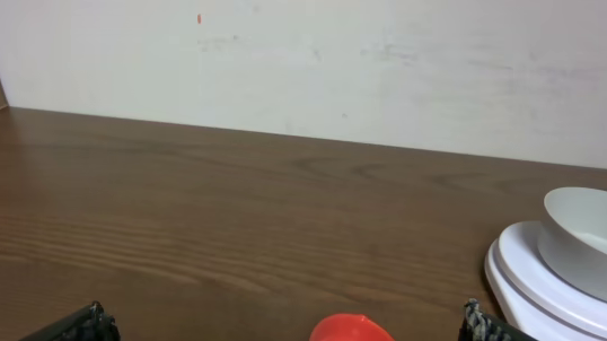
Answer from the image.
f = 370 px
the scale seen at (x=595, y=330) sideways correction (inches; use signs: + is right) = 9
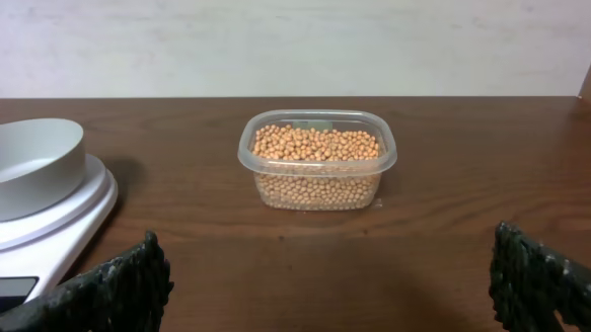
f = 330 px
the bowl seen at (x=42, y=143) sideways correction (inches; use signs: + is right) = -11
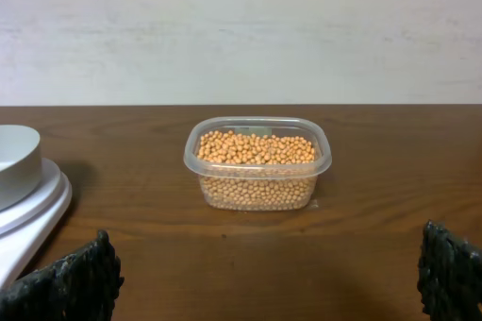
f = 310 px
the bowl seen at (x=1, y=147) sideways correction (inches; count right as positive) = -11
